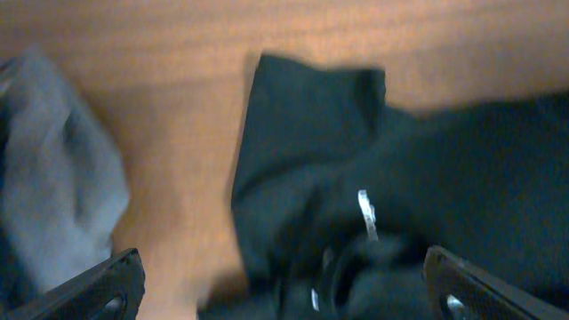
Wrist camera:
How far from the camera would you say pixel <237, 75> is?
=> 33.2 centimetres.
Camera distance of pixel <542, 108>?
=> 30.6 centimetres.
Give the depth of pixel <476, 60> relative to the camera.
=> 32.5 centimetres.
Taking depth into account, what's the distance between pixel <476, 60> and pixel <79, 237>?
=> 42.9 centimetres.
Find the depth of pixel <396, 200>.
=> 29.2 centimetres.
